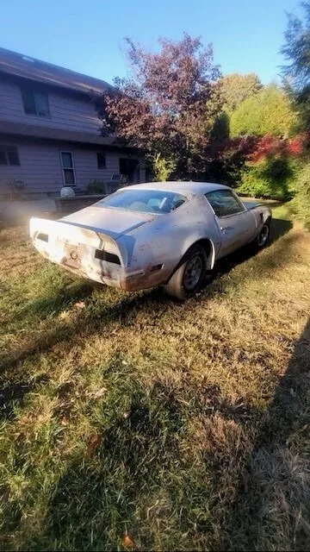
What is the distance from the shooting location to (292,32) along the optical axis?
316 inches

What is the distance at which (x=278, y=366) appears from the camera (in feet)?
8.43

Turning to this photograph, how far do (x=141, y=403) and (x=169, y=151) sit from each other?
10.9 m

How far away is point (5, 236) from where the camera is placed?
6.16m

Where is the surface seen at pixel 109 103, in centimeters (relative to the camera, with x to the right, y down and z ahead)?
(-174, -662, 1116)

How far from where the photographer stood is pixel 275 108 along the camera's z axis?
50.5 ft

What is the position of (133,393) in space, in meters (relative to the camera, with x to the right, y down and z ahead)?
(-0.16, 0.90, 2.22)

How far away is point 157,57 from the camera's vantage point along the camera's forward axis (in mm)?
9898

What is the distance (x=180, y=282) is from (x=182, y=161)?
9705 mm

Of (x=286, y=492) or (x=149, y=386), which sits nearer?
(x=286, y=492)

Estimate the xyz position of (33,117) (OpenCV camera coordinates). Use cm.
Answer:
(-540, -700, 1284)

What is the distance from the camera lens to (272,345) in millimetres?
2838

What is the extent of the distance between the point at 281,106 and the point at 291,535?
709 inches

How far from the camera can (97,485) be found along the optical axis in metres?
1.60

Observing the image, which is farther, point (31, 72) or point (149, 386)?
point (31, 72)

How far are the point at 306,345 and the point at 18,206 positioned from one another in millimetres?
9813

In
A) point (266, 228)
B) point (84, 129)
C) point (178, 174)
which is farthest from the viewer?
point (84, 129)

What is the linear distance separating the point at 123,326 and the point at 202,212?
1.81m

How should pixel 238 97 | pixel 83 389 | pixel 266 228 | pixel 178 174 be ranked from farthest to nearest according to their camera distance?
pixel 238 97, pixel 178 174, pixel 266 228, pixel 83 389

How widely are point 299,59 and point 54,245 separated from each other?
9.05m

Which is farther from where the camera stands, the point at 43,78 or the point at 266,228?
the point at 43,78

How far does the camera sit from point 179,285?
3.41 metres

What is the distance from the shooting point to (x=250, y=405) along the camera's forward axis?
2.15m
